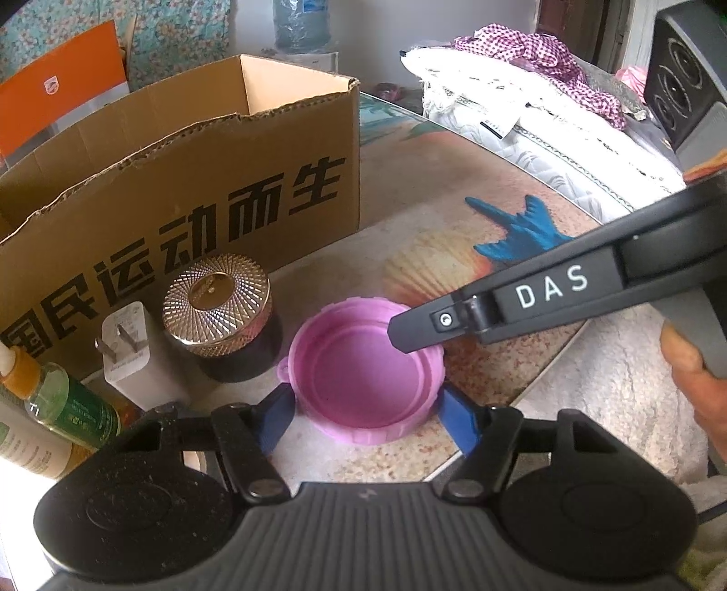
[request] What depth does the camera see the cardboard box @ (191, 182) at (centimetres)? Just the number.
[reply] 13.9
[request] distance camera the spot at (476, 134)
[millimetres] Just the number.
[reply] 511
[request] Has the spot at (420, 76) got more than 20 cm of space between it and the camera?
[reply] yes
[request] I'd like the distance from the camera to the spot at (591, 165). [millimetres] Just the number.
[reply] 358
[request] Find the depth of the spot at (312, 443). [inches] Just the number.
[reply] 6.1
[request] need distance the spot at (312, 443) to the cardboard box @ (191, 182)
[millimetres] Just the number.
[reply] 139
